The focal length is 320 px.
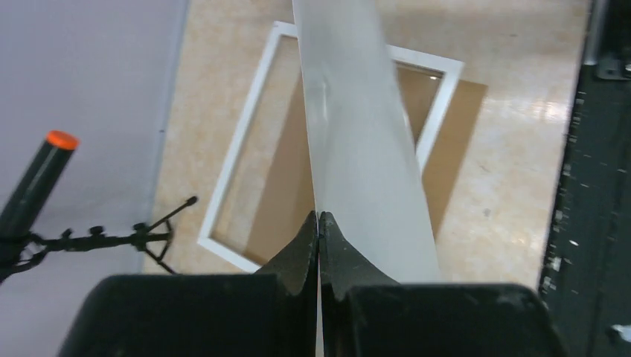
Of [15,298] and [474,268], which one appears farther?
[15,298]

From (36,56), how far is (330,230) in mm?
585

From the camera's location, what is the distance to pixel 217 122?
0.635 meters

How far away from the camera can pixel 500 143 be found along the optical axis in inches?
18.30

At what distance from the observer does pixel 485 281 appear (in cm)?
46.1

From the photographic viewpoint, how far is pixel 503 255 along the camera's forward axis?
1.494ft

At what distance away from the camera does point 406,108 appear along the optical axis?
0.511 m

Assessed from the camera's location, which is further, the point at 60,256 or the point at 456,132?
the point at 60,256

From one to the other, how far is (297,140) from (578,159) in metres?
0.419

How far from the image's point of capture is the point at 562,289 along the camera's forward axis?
1.403ft

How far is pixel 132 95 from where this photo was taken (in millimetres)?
621

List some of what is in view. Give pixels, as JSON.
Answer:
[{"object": "sheet", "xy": [357, 141]}]

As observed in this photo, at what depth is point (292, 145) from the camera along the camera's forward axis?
0.577 m

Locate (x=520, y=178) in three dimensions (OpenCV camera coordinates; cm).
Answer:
(28.4, -0.1, 45.4)

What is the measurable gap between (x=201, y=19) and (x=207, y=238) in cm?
45.0

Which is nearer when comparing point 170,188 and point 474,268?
point 474,268

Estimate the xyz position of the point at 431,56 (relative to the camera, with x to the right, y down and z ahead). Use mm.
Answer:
(174, -193, 503)

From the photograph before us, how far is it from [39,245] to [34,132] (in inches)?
6.70
